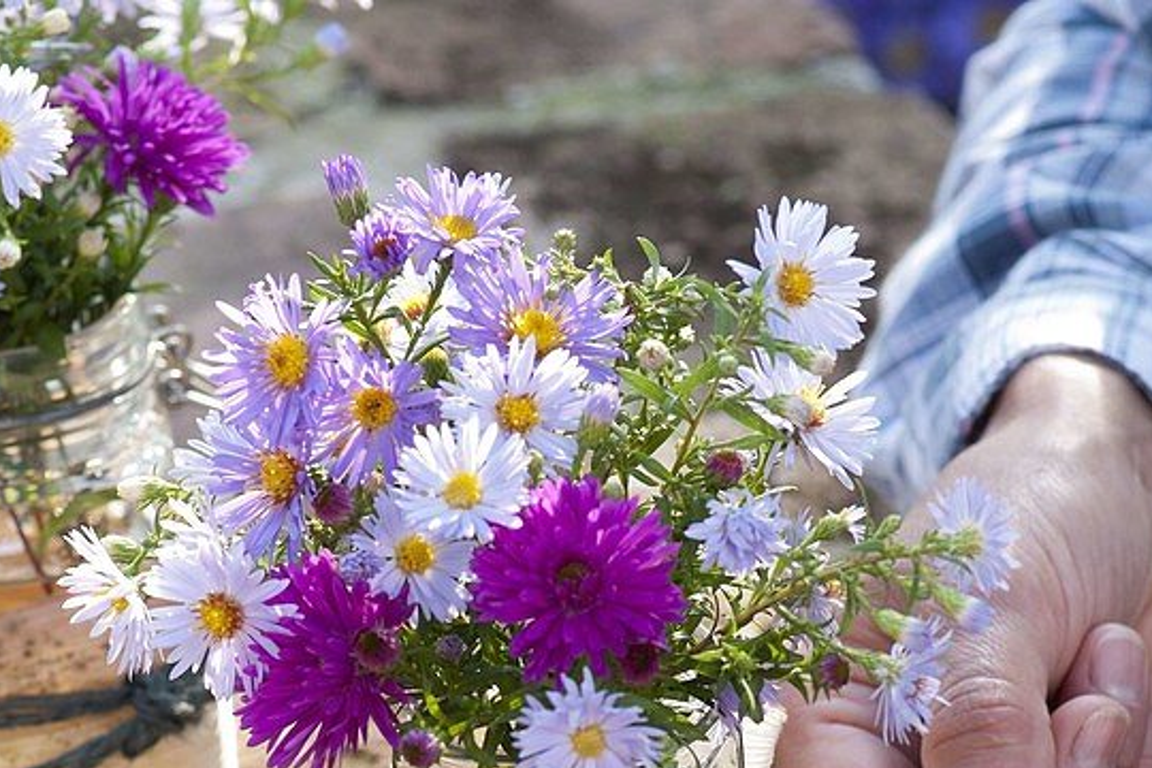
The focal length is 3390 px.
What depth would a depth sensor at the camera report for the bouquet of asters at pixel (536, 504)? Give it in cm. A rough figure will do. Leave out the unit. 58
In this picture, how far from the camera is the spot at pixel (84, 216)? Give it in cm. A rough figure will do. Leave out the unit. 70
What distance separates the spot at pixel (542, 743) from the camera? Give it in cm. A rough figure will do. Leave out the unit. 59
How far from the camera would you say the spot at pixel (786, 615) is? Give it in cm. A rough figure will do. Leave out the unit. 61
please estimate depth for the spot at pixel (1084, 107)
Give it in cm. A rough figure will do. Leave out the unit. 93
